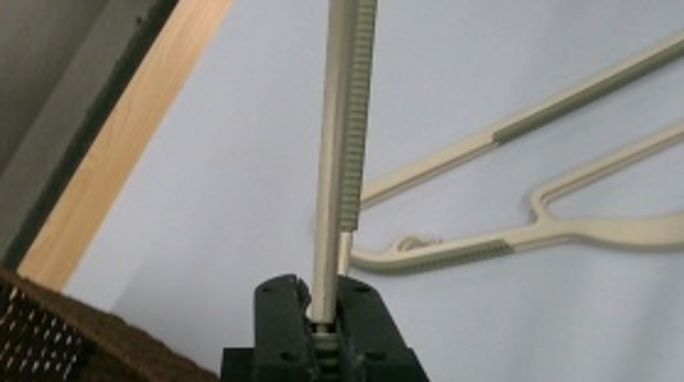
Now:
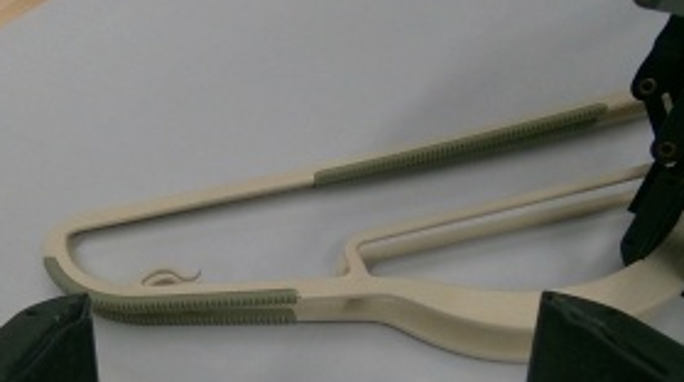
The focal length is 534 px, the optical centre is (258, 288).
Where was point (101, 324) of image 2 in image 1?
[378, 280]
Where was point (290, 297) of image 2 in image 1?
[502, 245]
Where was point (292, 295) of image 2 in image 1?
[503, 243]
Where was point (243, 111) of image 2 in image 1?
[420, 89]
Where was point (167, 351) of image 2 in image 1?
[429, 289]
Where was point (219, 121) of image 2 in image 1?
[404, 103]
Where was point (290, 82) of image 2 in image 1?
[450, 49]
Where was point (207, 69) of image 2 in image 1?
[377, 56]
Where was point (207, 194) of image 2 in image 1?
[417, 171]
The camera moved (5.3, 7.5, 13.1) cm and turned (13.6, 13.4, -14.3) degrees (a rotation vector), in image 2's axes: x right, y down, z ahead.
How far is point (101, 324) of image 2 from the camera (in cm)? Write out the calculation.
In image 1: (378, 280)
Lens distortion: small
With the camera's turn undone = (378, 280) rotated by (-13.6, -13.4, 14.3) degrees = (236, 421)
Shift in x = 236 − 101 = 135 px
Pixels from centre = 236 − 258 = -22 px
Depth = (focal length × move right − pixels from centre × move ahead) ÷ shift = (534 × 5.3 − (-22) × 13.1) ÷ 135 = (2830.2 − (-288.2)) ÷ 135 = 3118.4 ÷ 135 = 23.1 cm
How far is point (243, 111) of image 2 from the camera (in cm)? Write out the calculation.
In image 1: (420, 89)
Lens distortion: small
With the camera's turn undone = (420, 89) rotated by (-13.6, -13.4, 14.3) degrees = (311, 255)
Shift in y = 255 − 111 = 144 px
Pixels from centre = 255 − 288 = -33 px
Depth = (focal length × move down − pixels from centre × move ahead) ÷ shift = (534 × 7.5 − (-33) × 13.1) ÷ 144 = (4005 − (-432.3)) ÷ 144 = 4437.3 ÷ 144 = 30.8 cm
